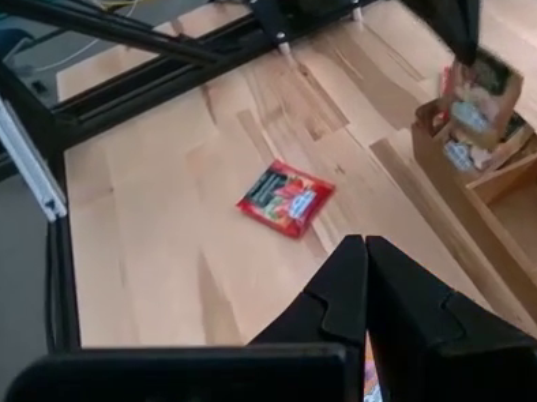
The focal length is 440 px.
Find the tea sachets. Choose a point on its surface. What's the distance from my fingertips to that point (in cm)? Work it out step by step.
Where the fingertips would meet: at (371, 251), depth ≈ 10.9 cm
Tea sachets: at (288, 196), depth ≈ 43.1 cm
Ahead = object depth − fingertip depth = 43.1 − 10.9 = 32.2 cm
Right of the fingertips ≈ -5.0 cm
Down from the fingertips ≈ 0.1 cm
Total distance = √(ahead² + right² + down²) = √(32.2² + (-5.0)² + 0.1²) = 32.6 cm
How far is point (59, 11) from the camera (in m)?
0.453
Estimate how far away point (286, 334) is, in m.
0.060
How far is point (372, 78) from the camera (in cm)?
51.3
